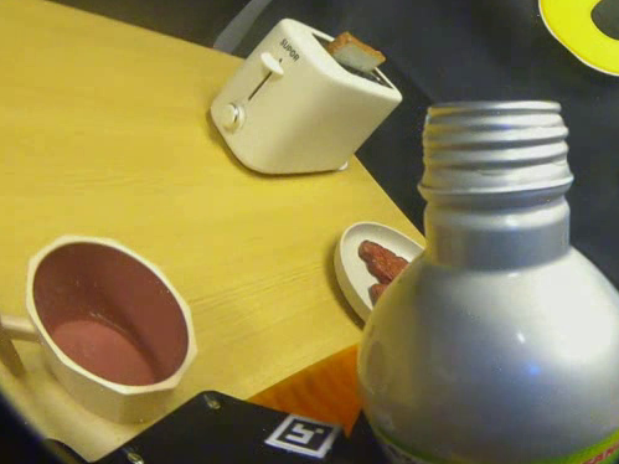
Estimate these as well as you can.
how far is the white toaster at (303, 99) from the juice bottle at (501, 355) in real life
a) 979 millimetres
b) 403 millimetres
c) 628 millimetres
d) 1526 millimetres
b)
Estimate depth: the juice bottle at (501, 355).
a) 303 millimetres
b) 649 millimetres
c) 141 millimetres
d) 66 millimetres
d)
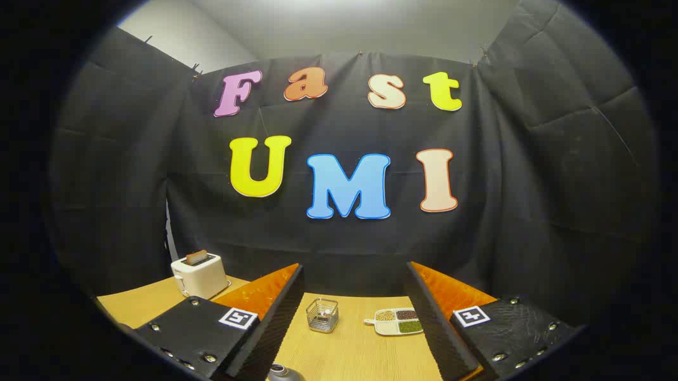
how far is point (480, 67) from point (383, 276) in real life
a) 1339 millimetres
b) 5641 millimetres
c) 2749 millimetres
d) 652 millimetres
a)
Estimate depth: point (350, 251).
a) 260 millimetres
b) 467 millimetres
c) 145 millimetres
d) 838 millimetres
d)
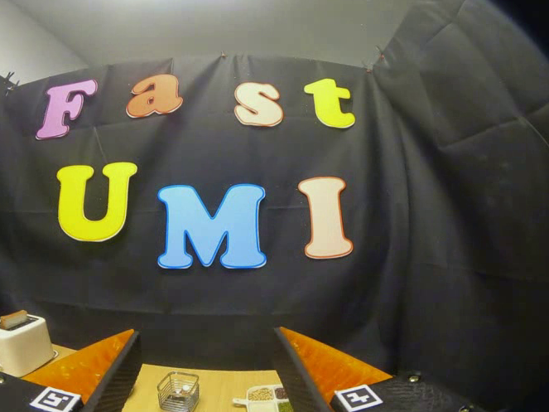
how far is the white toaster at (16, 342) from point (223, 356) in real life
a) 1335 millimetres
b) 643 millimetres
b)
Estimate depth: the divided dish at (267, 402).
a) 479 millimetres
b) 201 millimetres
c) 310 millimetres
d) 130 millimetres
a)
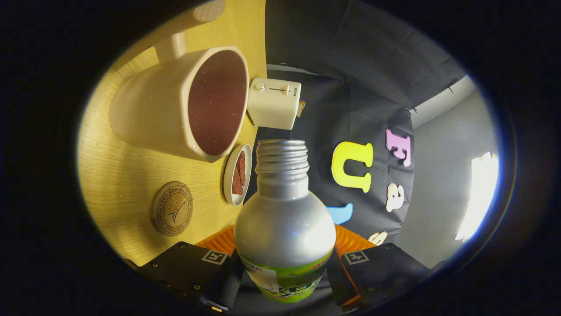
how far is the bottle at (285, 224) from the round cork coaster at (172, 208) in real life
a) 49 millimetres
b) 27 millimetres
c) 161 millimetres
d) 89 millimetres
c)
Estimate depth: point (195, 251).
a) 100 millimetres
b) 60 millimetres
b)
